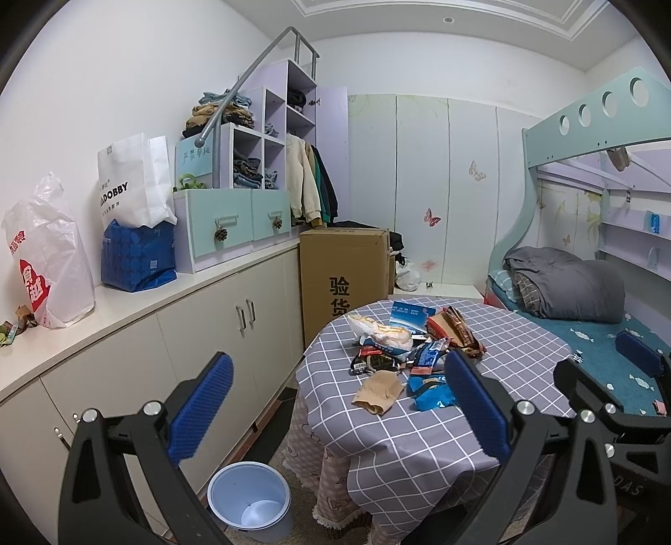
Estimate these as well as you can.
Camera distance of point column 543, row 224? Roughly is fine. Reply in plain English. Close to 151 cm.
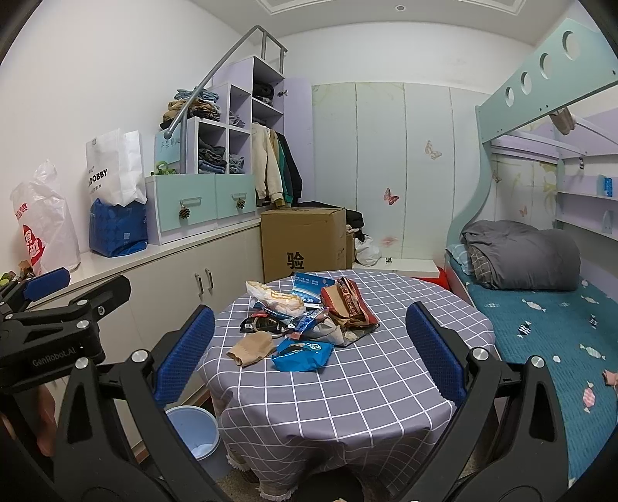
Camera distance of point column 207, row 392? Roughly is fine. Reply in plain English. Close to 94 cm.
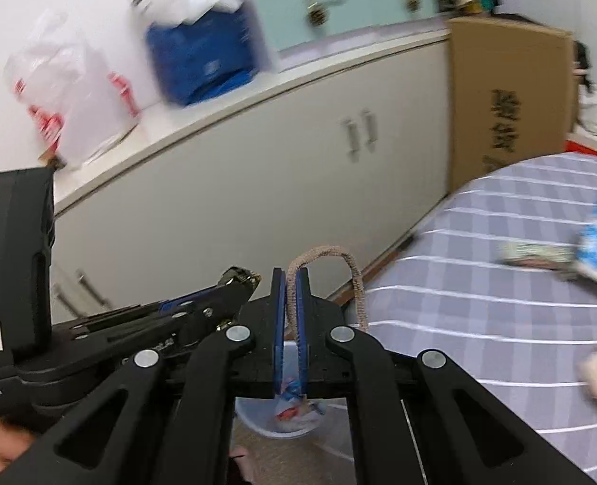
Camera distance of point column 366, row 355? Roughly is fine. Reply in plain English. Close to 7 cm.
